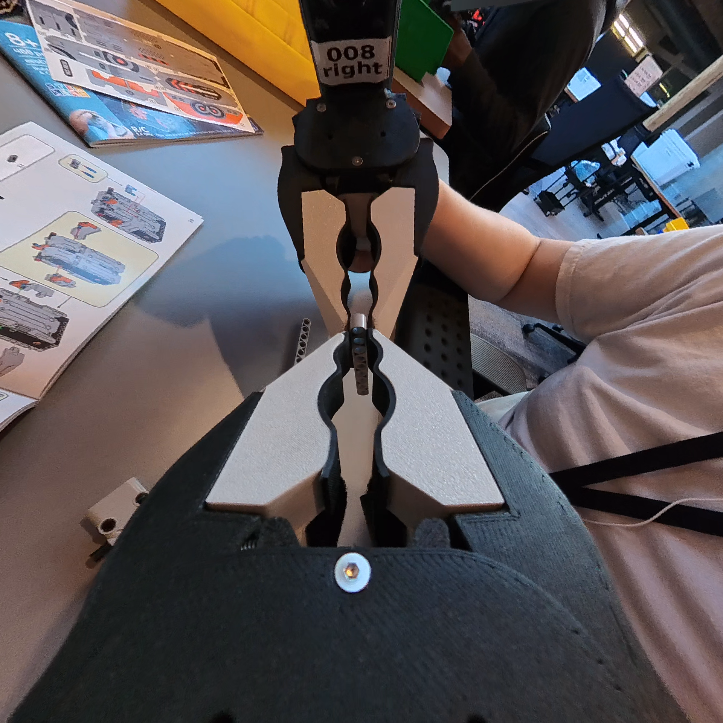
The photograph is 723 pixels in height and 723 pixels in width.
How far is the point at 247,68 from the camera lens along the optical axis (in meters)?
0.403

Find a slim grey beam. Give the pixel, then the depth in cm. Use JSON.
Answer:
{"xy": [302, 340], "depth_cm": 26.0}

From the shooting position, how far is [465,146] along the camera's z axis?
0.938 m

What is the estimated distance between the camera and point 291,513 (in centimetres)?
6.7

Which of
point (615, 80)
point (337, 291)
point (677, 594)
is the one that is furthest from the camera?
point (615, 80)

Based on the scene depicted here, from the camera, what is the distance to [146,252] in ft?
0.748

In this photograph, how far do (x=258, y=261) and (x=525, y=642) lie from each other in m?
0.296

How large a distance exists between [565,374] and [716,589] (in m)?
0.186

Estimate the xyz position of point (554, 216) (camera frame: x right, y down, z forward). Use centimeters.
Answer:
(233.4, -174.8, 366.1)

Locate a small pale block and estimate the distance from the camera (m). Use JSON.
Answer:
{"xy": [113, 512], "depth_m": 0.150}

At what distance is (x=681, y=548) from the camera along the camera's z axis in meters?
0.204

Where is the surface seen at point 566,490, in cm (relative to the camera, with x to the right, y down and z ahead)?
(17.6, 11.1, 26.1)

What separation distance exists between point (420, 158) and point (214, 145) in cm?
25.6

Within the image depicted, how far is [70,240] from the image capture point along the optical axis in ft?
0.671

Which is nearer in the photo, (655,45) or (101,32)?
(101,32)

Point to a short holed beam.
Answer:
(360,365)

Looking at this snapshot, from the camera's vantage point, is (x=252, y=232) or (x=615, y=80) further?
(x=615, y=80)

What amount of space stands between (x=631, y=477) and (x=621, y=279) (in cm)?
18.9

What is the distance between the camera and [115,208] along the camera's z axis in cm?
23.0

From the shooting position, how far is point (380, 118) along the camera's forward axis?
175 millimetres

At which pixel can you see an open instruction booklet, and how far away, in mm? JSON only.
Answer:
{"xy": [78, 250], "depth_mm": 204}
